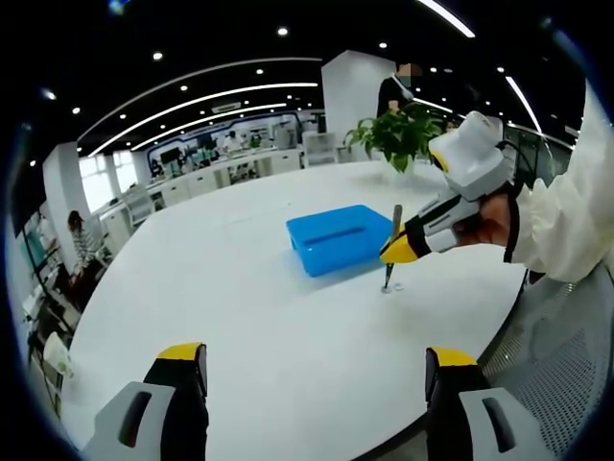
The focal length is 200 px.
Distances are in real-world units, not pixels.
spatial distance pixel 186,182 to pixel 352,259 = 2.64 meters
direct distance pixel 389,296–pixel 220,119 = 5.89 meters
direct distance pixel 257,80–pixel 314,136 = 2.61 meters
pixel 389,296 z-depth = 0.26 meters
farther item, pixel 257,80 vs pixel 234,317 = pixel 257,80
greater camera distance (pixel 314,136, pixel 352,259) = pixel 314,136
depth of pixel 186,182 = 2.11 meters
